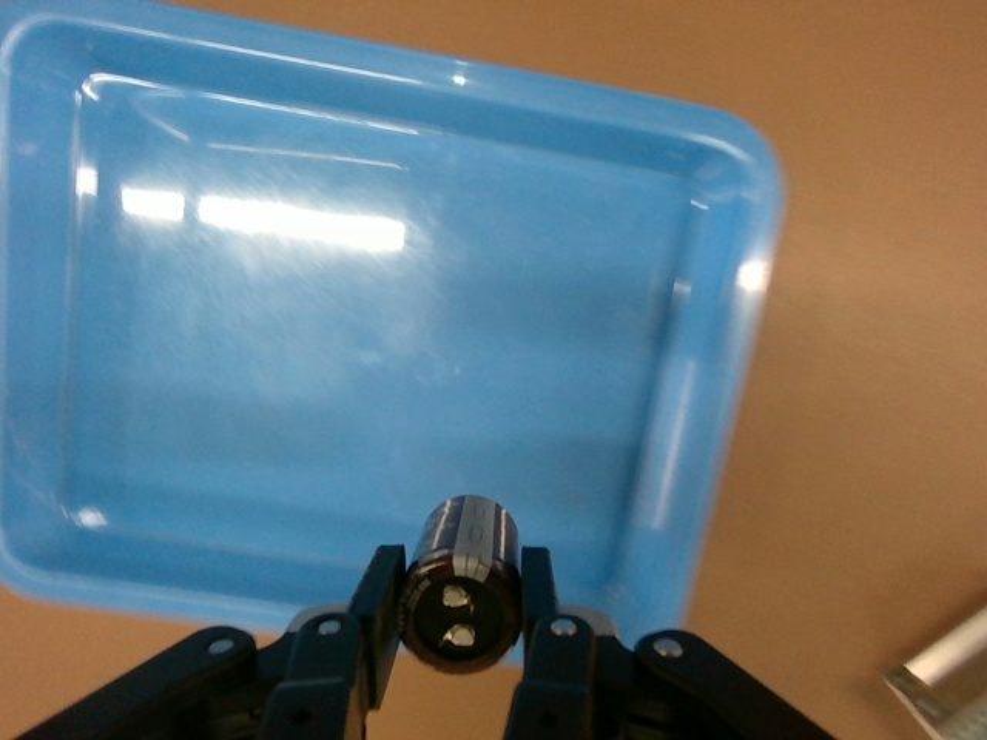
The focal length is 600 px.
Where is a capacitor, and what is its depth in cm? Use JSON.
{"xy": [460, 600], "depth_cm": 13.6}
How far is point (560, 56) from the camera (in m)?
0.268
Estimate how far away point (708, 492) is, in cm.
28.0
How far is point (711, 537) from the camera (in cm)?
31.6
